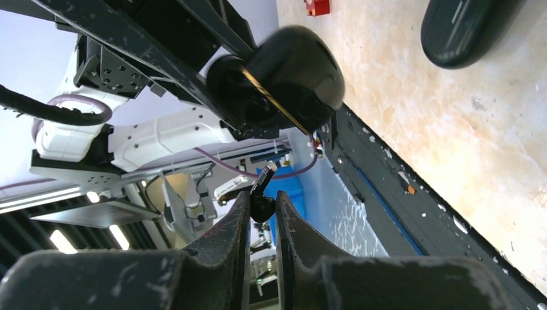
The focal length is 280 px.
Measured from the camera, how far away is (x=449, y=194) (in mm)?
196

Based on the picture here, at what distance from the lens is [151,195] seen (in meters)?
0.881

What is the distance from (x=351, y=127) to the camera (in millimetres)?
343

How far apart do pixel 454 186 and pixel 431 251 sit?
7.3cm

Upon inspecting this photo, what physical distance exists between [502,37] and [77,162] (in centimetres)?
49.9

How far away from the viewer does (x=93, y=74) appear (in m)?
0.271

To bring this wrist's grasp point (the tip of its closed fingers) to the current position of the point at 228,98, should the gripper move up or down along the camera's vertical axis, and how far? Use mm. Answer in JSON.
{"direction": "up", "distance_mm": 47}

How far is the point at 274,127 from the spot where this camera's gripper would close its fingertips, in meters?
0.037

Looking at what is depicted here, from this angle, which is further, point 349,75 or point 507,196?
point 349,75

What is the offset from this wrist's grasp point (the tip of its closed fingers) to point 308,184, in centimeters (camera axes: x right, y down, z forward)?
(9.0, 4.8, 55.1)

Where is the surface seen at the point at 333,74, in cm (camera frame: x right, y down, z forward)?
(2.4, -3.3, 11.3)

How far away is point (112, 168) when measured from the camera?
451 millimetres

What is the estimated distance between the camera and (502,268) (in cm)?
16.3

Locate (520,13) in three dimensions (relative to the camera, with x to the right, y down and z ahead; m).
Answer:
(0.109, -0.063, 0.122)

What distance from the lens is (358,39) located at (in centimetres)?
27.6

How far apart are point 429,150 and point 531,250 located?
8.5 cm

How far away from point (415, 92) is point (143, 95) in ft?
2.169

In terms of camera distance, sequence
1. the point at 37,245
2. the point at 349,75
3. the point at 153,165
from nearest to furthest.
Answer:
the point at 349,75, the point at 153,165, the point at 37,245

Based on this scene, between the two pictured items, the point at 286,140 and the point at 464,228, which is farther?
the point at 286,140

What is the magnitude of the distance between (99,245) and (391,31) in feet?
12.678

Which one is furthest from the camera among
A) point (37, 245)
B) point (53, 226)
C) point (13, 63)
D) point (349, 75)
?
point (53, 226)

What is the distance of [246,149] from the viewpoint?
0.833 meters

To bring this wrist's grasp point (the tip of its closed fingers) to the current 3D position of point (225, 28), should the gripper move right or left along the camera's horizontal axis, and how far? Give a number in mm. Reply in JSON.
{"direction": "left", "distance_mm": 18}

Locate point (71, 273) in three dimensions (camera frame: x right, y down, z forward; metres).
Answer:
(-0.023, 0.013, 0.031)

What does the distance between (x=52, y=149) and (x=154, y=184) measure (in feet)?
1.628

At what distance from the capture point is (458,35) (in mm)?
129

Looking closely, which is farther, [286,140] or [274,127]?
[286,140]
